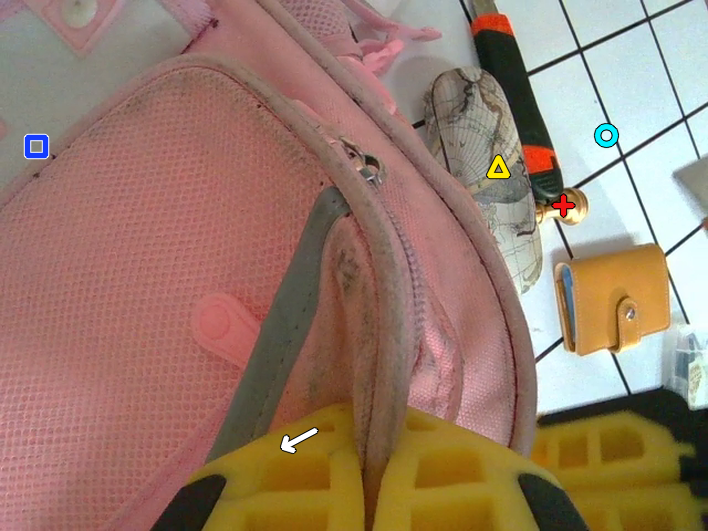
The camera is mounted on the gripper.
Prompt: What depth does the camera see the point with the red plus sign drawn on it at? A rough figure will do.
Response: Its depth is about 33 cm.

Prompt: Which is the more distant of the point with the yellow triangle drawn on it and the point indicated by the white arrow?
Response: It's the point with the yellow triangle drawn on it.

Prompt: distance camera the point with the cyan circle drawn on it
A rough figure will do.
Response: I'd estimate 38 cm.

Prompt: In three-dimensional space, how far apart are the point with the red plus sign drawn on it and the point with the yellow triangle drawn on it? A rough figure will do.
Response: About 8 cm apart.

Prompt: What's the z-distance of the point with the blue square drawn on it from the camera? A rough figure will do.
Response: Looks like 20 cm.

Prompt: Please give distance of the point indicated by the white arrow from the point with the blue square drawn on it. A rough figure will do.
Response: Close to 21 cm.

